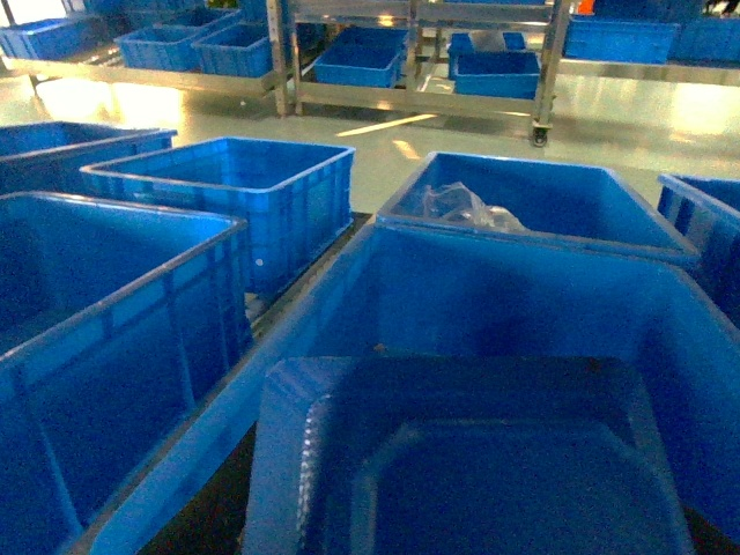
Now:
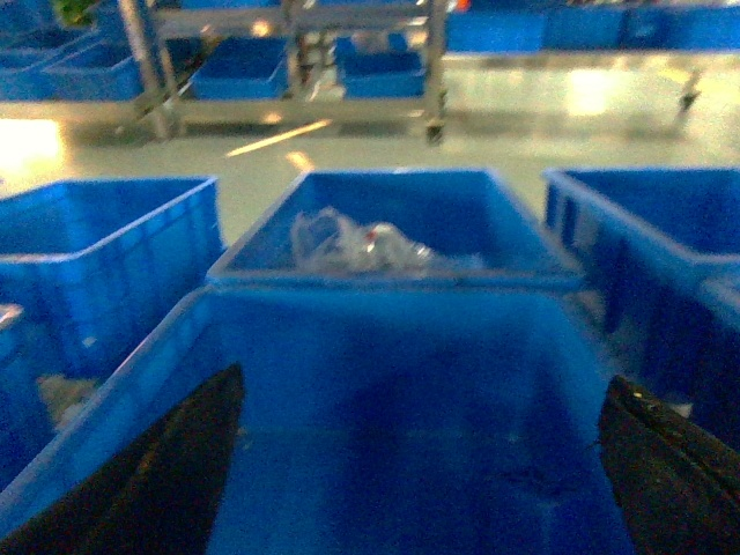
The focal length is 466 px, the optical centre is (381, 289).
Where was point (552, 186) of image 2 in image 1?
[666, 189]
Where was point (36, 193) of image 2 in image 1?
[208, 145]
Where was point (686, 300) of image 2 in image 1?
out of view
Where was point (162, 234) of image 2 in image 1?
[315, 187]
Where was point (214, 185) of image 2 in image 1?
[352, 155]
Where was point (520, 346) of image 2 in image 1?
[633, 306]
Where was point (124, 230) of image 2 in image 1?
[296, 177]
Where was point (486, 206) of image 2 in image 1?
[598, 200]
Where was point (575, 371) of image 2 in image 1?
[686, 321]
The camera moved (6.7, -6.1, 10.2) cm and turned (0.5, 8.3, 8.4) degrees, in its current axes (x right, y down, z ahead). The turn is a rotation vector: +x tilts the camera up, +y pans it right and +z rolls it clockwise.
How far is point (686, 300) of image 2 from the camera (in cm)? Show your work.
In image 1: out of view, so can't triangulate
Estimated depth ≈ 42.2 cm
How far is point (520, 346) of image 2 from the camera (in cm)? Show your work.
In image 1: (633, 306)
Lens distortion: small
With the camera's turn undone = (633, 306) rotated by (-0.5, -8.3, -8.4) degrees = (552, 279)
Shift in y = 279 - 346 = -67 px
Pixels from centre = 279 - 289 = -10 px
Depth = (focal length * move down - pixels from centre * move ahead) / shift = (466 * (-6.1) - (-10) * 10.2) / (-67) = (-2842.6 - (-102)) / (-67) = -2740.6 / (-67) = 40.9 cm
